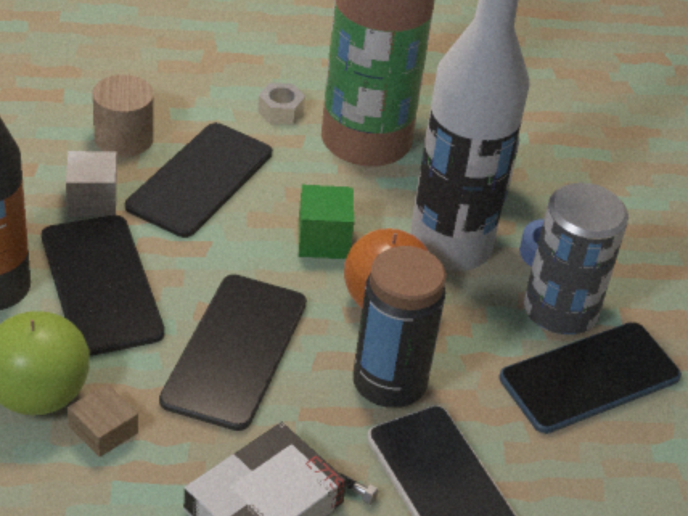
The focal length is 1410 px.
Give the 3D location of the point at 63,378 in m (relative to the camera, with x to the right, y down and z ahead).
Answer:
(-0.202, 0.087, 1.043)

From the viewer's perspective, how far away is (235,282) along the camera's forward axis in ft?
3.890

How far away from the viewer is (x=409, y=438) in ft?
3.555

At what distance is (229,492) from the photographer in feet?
3.313

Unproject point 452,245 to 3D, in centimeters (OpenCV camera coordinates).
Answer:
(9.3, -1.1, 120.8)

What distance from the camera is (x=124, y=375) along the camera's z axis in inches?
43.92

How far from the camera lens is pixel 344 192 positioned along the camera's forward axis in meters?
1.224

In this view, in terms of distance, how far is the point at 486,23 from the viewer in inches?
42.31

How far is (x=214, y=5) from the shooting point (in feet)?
4.857

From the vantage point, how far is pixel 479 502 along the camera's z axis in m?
1.046

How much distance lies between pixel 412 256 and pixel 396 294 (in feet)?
0.138

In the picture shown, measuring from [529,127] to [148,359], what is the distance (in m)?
0.471

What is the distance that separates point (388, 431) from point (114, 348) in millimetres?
226

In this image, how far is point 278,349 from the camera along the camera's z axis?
3.729 ft

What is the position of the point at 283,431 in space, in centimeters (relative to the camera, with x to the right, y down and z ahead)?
(-4.4, 12.8, 105.2)

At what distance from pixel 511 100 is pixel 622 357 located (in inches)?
9.37
